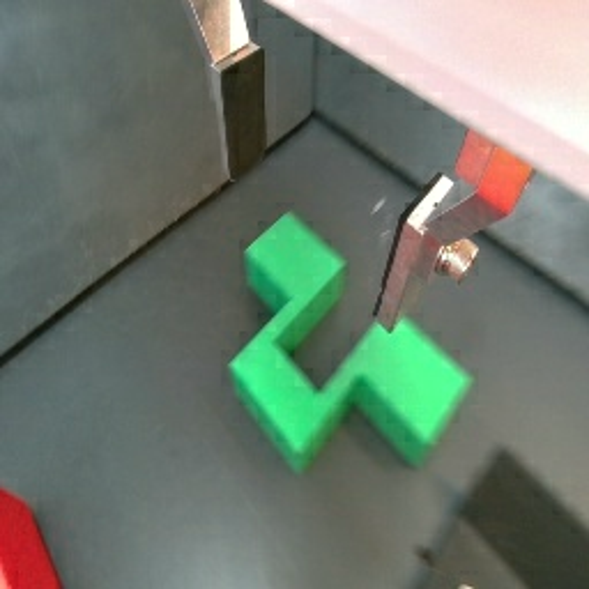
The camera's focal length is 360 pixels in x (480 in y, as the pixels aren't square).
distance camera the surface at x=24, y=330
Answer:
266 millimetres
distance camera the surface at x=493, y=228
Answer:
310 millimetres
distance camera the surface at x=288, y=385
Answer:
220 millimetres
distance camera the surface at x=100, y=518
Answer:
213 millimetres
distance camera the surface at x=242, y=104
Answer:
162 millimetres
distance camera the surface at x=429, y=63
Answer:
67 millimetres
